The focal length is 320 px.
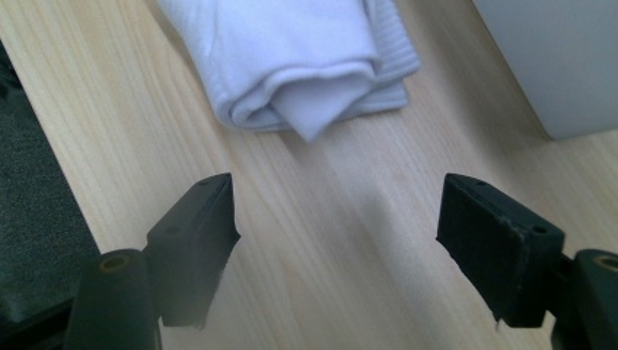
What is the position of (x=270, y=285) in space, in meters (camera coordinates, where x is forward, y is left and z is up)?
(0.144, 0.017, -0.050)

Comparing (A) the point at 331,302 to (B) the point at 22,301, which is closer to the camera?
(A) the point at 331,302

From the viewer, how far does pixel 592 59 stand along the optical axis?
0.377 feet

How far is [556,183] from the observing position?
15.0cm

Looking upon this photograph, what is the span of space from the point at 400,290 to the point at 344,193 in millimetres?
51

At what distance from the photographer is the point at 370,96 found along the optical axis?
141 millimetres

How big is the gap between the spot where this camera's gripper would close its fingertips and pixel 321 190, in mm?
35

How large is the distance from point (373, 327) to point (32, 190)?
0.722 feet

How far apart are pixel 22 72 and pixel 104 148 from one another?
5.3 centimetres

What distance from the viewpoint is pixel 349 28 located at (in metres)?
0.11

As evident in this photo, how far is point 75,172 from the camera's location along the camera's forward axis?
14.6 centimetres

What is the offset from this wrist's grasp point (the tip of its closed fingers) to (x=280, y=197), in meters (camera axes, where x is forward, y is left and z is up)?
(0.035, 0.022, -0.004)

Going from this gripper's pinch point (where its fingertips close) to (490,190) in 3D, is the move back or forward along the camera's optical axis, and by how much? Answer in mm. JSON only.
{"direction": "back", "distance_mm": 29}

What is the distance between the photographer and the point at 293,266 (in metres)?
0.14

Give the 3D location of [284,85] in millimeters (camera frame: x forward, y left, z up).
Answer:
(120, 9, 34)

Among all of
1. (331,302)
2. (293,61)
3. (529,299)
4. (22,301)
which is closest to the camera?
(529,299)

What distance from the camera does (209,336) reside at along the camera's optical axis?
0.466 feet

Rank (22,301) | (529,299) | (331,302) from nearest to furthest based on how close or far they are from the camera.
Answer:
(529,299) < (331,302) < (22,301)

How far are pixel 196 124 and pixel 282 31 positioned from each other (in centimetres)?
6.5

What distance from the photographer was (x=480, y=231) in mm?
79

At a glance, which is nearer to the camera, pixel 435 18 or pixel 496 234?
pixel 496 234

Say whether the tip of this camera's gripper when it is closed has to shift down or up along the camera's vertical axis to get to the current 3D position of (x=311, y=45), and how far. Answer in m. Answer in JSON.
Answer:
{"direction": "up", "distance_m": 0.051}

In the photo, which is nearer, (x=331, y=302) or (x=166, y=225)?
(x=166, y=225)

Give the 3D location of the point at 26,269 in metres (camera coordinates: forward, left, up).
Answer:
(0.202, 0.180, -0.061)

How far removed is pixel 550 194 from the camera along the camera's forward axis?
14.9cm

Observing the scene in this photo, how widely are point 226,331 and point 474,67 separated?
0.559 feet

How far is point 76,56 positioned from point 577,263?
0.657ft
